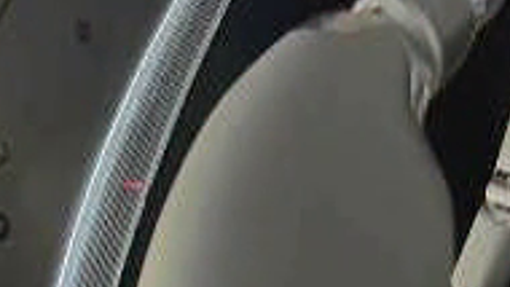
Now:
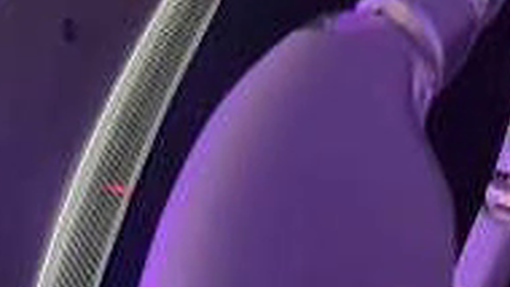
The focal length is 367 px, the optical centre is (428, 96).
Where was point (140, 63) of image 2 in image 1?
[151, 61]
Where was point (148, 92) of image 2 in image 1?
[160, 90]
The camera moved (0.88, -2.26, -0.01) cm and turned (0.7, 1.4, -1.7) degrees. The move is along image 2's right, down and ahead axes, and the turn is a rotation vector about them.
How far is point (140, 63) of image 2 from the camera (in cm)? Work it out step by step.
Same point in image 1: (151, 61)
Lens distortion: too large to triangulate
Depth by eye ~ 104.2 cm
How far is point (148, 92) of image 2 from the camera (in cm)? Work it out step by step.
Same point in image 1: (160, 90)
Lens distortion: too large to triangulate
Depth by eye ~ 105.9 cm
